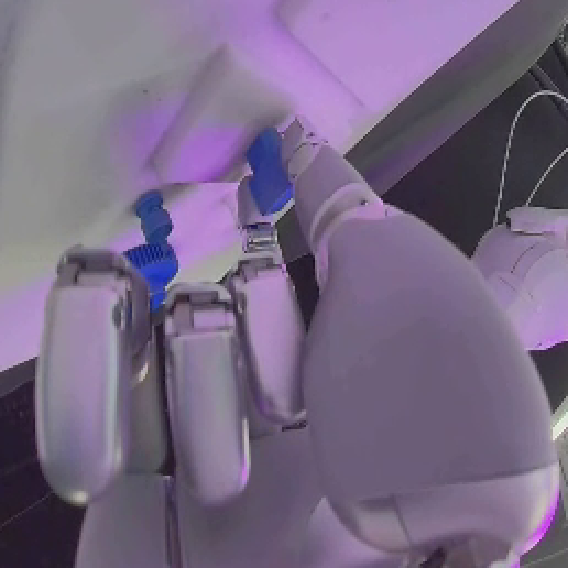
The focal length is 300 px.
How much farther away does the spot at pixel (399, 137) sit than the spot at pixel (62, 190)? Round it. 0.20m
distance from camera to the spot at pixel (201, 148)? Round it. 0.11m
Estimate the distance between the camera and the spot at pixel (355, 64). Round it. 0.12m
